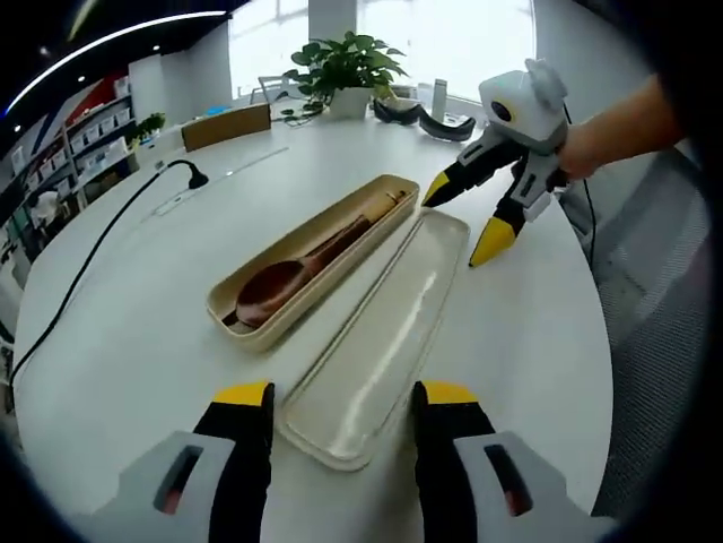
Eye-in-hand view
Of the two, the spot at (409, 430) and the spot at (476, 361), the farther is the spot at (476, 361).
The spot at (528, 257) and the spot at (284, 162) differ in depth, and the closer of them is the spot at (528, 257).
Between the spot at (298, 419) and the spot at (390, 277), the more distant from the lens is the spot at (390, 277).
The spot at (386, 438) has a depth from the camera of 4 in.
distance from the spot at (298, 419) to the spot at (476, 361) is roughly 4 in
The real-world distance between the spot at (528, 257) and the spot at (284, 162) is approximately 16 in.
